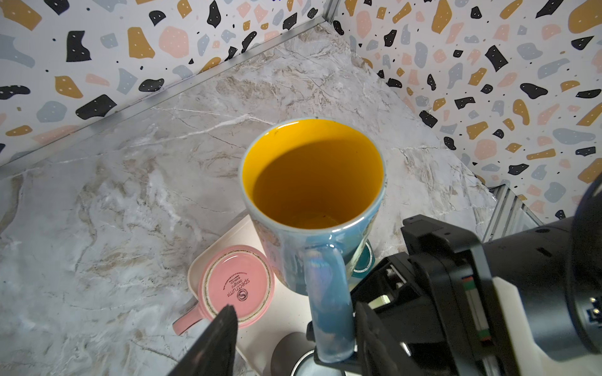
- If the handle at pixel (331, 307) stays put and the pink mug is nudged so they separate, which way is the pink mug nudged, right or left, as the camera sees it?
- left
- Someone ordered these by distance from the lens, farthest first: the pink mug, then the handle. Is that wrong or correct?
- correct
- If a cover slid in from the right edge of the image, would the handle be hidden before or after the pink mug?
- before
